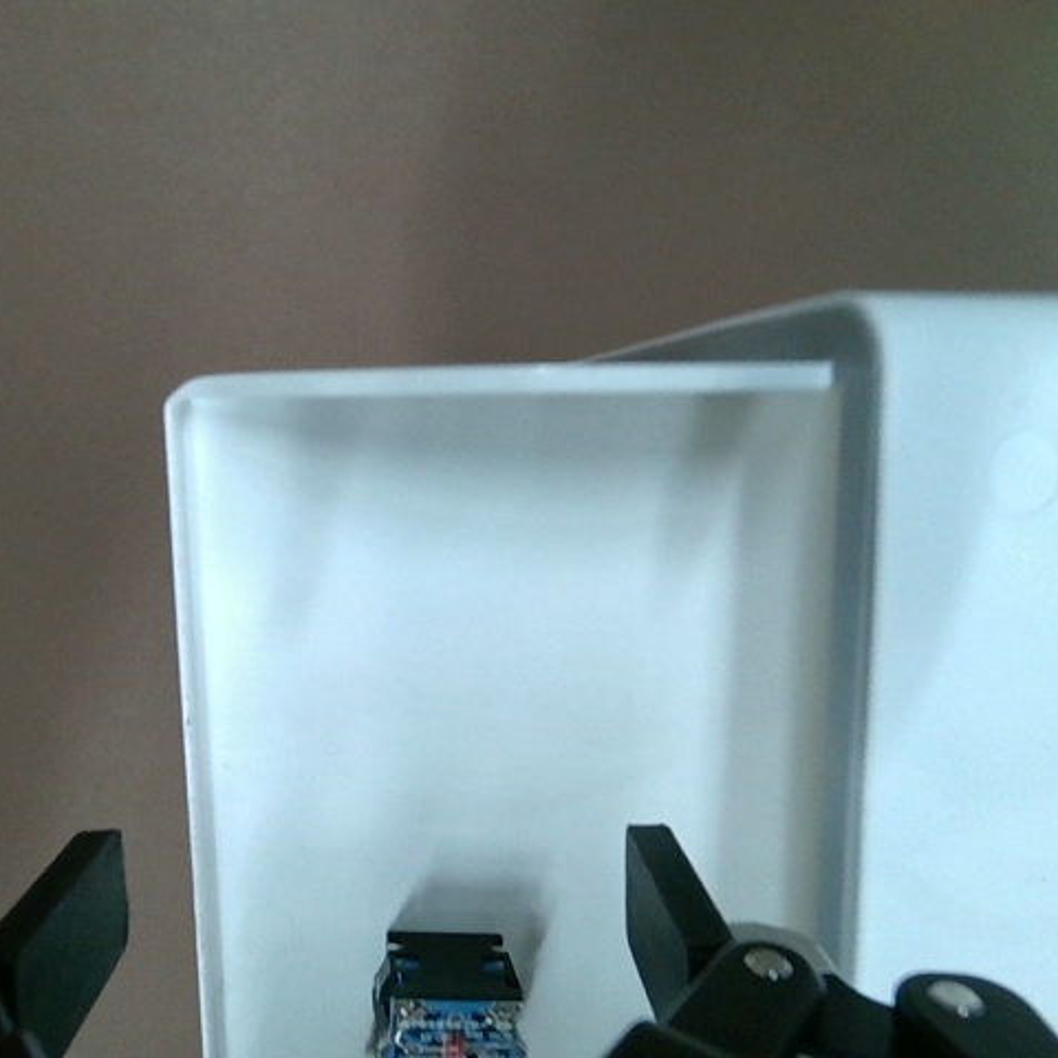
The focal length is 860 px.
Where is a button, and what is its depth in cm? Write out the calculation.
Position in the image: (448, 997)
Edges: (373, 994), (523, 994)
Span in the image = 523 − 373 = 150 px
Physical span ≈ 3.7 cm
Depth = focal length × physical span ÷ span in the image = 860 × 3.7 ÷ 150 = 21.2 cm
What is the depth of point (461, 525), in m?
0.214
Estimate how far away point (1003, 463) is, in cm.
14.6
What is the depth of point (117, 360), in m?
0.403
